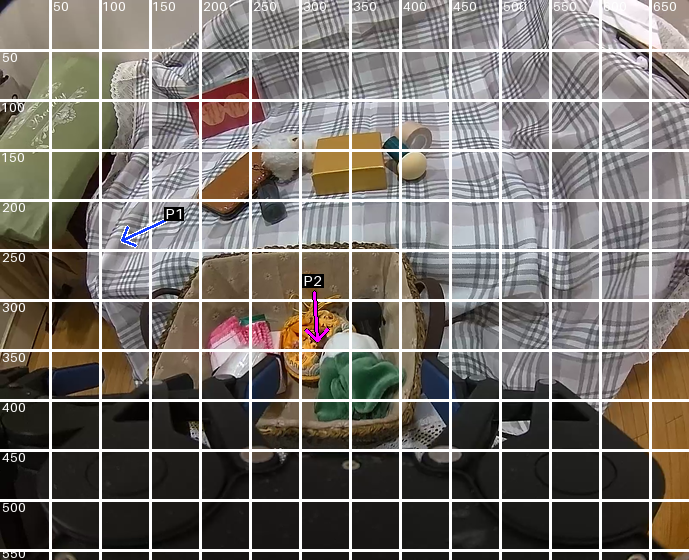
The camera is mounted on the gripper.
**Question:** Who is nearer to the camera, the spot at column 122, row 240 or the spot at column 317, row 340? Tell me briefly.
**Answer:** It's the spot at column 317, row 340.

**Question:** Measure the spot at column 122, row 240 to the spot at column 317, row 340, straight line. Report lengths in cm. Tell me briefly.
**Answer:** 35.1 centimetres

